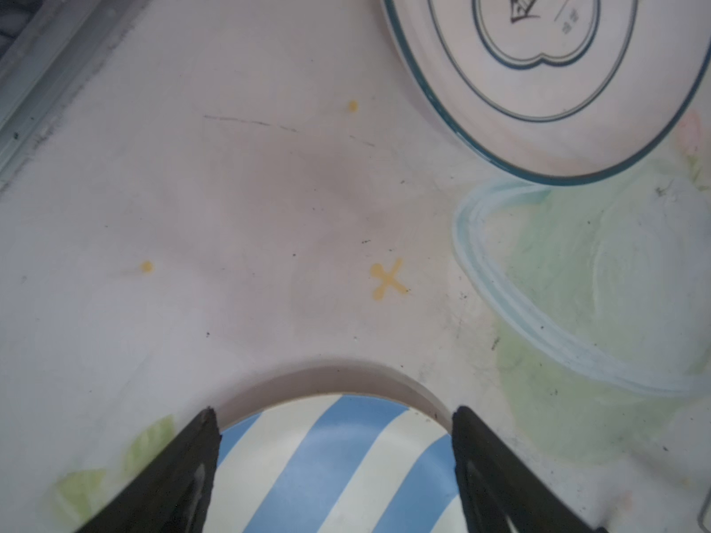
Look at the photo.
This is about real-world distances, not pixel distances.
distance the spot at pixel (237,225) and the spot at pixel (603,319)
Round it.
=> approx 9 inches
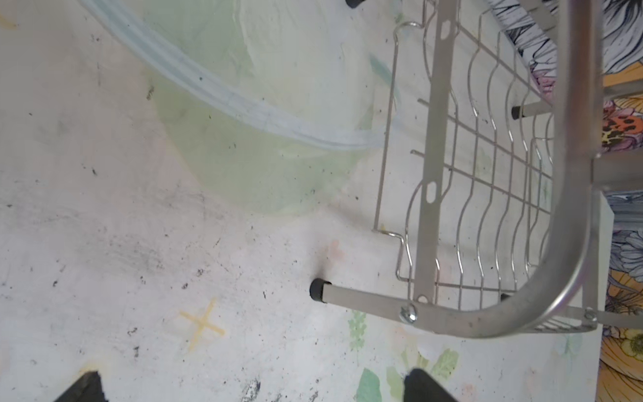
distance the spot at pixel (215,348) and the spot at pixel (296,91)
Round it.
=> approx 7 inches
